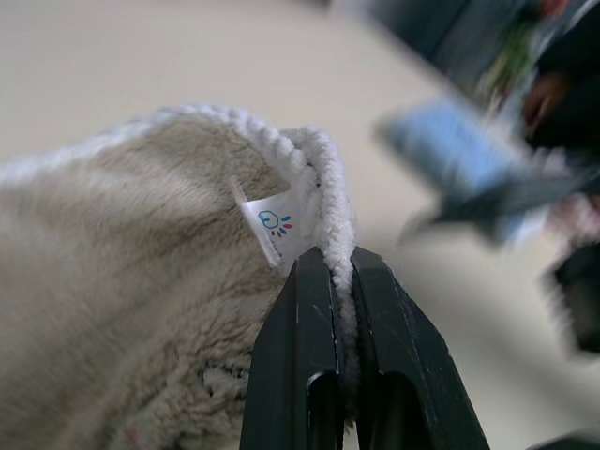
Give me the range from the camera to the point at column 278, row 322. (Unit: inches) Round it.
3 inches
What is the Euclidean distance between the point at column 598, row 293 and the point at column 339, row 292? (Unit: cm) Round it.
12 centimetres
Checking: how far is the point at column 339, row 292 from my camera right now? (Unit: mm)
76 millimetres
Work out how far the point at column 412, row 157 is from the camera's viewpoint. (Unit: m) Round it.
0.38 metres
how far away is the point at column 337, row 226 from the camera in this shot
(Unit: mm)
86 millimetres
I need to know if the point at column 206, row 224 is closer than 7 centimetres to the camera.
no
